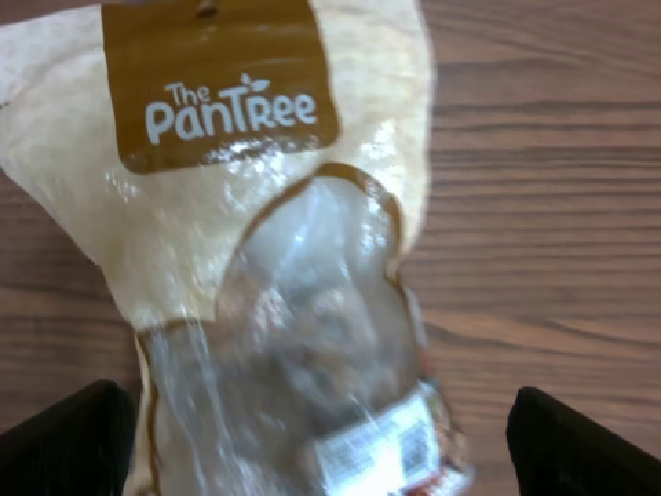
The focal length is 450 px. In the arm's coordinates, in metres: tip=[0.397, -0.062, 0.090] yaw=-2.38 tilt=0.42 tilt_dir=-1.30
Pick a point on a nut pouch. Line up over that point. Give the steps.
Nut pouch: pixel (210, 137)
Spot straight below the gripper: (278, 335)
Gap right in the image: about -0.021 m
Gap up in the image: about 0.063 m
Image right, in the arm's axes = (cos(yaw), sin(yaw)) = (cos(-2.38), sin(-2.38)) = (-0.724, -0.690)
Image up, in the arm's axes = (-sin(yaw), cos(yaw)) = (0.690, -0.724)
Move = gap right * image right + gap up * image up = -0.021 * (-0.724, -0.690) + 0.063 * (0.690, -0.724) = (0.059, -0.031) m
New position = tip + move = (0.397, -0.062) + (0.059, -0.031) = (0.456, -0.093) m
Distance to move = sqrt(0.059^2 + (-0.031)^2) = 0.067 m
Lined up already (within 0.02 m)? 0.067 >= 0.02, so no
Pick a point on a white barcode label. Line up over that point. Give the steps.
White barcode label: pixel (380, 456)
Spot straight below the gripper: (278, 335)
Gap right in the image: about 0.037 m
Gap up in the image: about -0.048 m
Image right, in the arm's axes = (cos(yaw), sin(yaw)) = (cos(-2.38), sin(-2.38)) = (-0.724, -0.690)
Image up, in the arm's axes = (-sin(yaw), cos(yaw)) = (0.690, -0.724)
Move = gap right * image right + gap up * image up = 0.037 * (-0.724, -0.690) + (-0.048) * (0.690, -0.724) = (-0.060, 0.009) m
New position = tip + move = (0.397, -0.062) + (-0.060, 0.009) = (0.337, -0.053) m
Distance to move = sqrt((-0.060)^2 + 0.009^2) = 0.061 m
Lined up already (within 0.02 m)? 0.061 >= 0.02, so no
